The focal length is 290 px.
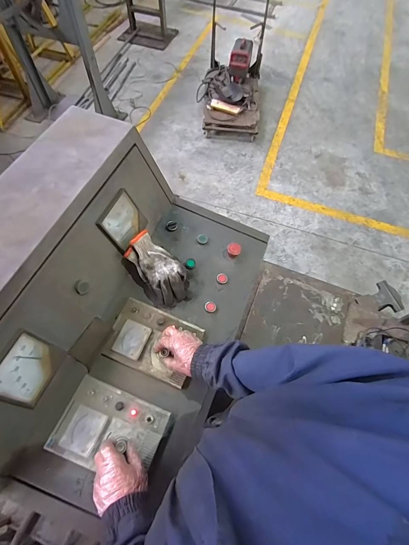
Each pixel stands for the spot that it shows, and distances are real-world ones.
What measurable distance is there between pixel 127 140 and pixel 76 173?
0.16 m

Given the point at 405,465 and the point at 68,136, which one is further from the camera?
the point at 68,136

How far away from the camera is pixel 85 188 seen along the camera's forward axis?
61.9cm

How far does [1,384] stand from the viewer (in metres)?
0.49

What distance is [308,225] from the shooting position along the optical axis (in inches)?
106.83

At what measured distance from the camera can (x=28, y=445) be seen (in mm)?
555

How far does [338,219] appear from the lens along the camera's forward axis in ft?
8.56

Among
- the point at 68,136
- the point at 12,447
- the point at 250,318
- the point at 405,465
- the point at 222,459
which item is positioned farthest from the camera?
the point at 250,318

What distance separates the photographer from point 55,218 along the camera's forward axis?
0.57m

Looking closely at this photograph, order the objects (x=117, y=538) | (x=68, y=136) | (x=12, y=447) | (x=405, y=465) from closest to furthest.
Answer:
1. (x=405, y=465)
2. (x=117, y=538)
3. (x=12, y=447)
4. (x=68, y=136)

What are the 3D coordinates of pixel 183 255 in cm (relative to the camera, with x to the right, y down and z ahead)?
(-6.2, -4.8, 83.3)

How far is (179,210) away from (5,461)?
713 mm

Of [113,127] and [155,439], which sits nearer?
[155,439]

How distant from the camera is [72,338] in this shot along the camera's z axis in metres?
0.62

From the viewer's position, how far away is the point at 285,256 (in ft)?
8.39

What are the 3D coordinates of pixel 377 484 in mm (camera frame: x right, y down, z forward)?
(113, 138, 188)

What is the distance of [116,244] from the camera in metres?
0.71

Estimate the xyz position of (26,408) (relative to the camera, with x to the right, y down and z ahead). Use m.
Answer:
(-0.334, 0.256, 0.546)

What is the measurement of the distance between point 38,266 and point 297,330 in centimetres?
135.9

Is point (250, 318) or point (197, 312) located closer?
point (197, 312)

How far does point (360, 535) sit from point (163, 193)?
2.720 ft

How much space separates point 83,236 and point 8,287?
0.18 m

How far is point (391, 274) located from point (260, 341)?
1.47m
